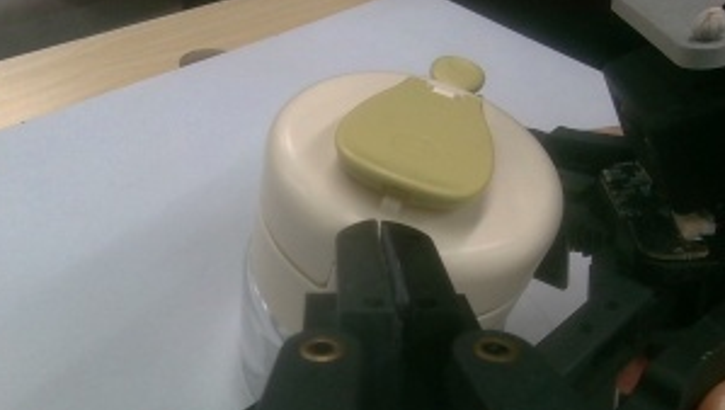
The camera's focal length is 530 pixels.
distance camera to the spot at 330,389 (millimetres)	63
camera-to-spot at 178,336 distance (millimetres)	210
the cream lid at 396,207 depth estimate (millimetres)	98
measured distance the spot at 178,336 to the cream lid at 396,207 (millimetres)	149
